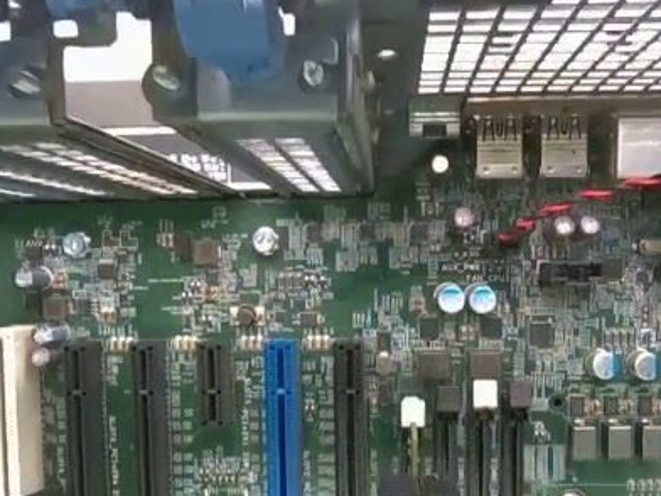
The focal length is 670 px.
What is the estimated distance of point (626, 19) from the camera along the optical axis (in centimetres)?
11.2

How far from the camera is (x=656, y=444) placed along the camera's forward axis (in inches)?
7.33

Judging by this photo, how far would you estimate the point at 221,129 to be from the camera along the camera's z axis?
10.2cm

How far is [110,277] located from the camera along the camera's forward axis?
0.690 ft

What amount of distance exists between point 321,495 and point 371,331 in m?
0.054

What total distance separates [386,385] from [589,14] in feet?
0.406

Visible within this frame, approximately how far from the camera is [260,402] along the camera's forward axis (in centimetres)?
20.6

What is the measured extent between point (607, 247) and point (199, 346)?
126 millimetres

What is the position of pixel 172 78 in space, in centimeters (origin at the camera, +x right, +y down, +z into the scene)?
(-2.2, -2.3, 9.5)

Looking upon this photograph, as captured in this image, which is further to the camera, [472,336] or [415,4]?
[472,336]

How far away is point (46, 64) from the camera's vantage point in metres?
0.098

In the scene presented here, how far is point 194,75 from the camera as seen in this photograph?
0.313 feet

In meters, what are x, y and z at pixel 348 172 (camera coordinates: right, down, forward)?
(0.004, -0.017, 0.156)

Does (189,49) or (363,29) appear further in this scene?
(363,29)

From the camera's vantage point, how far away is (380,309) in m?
0.203

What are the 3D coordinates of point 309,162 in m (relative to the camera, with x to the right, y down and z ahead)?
(-0.004, -0.017, 0.138)

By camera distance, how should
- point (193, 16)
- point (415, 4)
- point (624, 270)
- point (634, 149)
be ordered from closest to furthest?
point (193, 16), point (415, 4), point (634, 149), point (624, 270)

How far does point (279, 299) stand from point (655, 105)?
4.65 inches

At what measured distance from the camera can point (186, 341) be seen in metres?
0.208

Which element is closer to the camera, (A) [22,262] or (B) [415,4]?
(B) [415,4]

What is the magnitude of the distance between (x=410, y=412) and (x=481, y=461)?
35mm

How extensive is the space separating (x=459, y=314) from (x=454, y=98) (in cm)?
6.7

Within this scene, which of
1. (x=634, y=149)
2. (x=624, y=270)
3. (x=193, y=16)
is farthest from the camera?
(x=624, y=270)
